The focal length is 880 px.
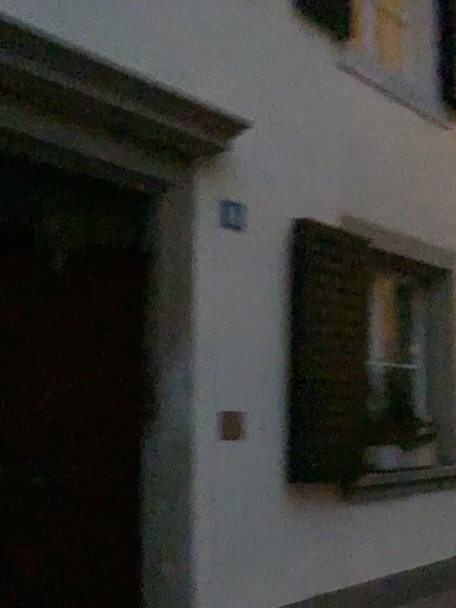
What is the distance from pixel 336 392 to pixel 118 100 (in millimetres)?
2029

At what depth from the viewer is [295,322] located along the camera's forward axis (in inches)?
192

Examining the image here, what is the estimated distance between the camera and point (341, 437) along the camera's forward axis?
16.0ft

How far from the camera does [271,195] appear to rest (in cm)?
479

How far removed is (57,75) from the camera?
11.8ft

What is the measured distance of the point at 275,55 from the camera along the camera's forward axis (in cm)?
497

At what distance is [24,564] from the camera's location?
368cm

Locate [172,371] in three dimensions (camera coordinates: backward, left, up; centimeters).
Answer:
(-430, 27, -34)

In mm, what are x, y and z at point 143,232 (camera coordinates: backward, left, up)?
(-4338, 418, 355)

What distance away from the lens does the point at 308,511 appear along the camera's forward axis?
4.93 metres

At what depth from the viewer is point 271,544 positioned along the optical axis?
4.68 metres

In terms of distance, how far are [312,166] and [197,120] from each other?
37.6 inches

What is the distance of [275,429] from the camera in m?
4.72

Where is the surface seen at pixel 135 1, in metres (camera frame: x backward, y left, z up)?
(-4.22, 0.44, 1.44)
